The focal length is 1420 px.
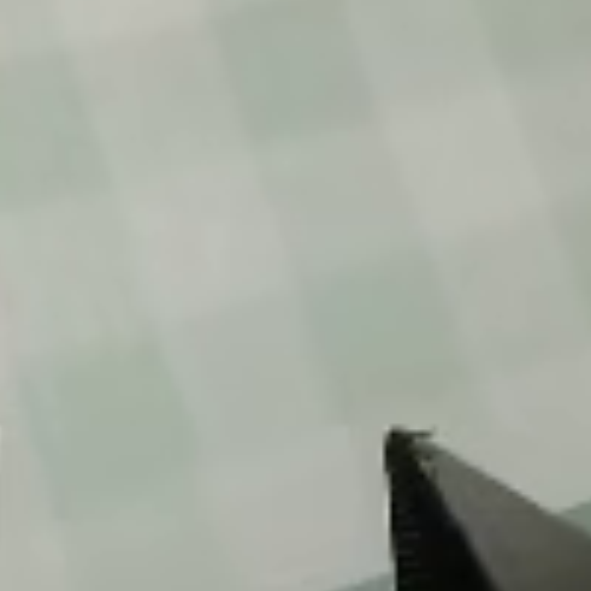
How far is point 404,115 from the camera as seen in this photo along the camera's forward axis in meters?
0.389

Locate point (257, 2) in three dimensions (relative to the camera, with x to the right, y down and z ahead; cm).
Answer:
(-1.0, -8.0, 38.4)

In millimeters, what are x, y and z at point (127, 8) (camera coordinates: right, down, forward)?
(-45, -76, 375)

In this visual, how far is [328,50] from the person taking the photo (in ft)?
1.269

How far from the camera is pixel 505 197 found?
0.391 meters

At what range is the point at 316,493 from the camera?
1.191 ft

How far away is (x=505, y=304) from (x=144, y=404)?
102 mm

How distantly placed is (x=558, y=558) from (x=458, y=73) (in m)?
0.314

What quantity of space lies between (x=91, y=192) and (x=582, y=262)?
0.443 ft

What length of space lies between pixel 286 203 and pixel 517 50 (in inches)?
3.24

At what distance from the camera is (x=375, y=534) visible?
0.365 metres

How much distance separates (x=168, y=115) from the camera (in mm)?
372

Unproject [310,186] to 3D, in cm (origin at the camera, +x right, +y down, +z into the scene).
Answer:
(0.4, -2.9, 37.8)

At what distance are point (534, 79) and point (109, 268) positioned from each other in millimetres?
132

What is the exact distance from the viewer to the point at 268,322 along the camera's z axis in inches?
14.51

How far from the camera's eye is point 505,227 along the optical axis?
0.390 meters

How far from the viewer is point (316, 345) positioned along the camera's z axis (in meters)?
0.370

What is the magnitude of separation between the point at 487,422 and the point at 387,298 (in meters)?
0.042
